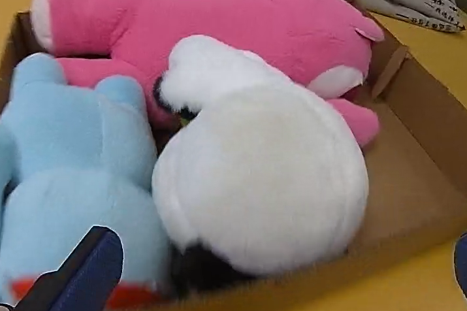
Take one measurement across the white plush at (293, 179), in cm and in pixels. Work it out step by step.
Real size: about 12.4 cm
Edge pixels: (174, 136), (365, 205)
Apparent size = sqrt((365 - 174)^2 + (205 - 136)^2) = 203 px
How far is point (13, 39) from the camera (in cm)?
35.0
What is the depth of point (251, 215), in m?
0.21
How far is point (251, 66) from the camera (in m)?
0.28
